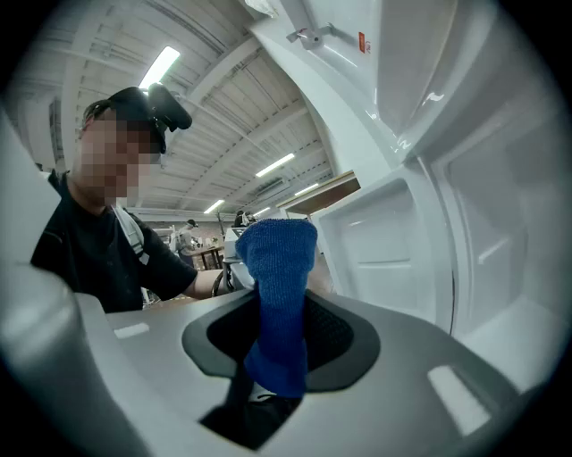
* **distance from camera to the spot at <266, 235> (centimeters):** 9.6
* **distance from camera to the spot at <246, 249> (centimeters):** 10.2
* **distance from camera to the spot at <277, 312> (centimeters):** 8.3
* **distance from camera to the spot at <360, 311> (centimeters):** 6.3
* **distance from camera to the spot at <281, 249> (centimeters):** 9.5
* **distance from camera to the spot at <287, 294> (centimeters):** 8.7
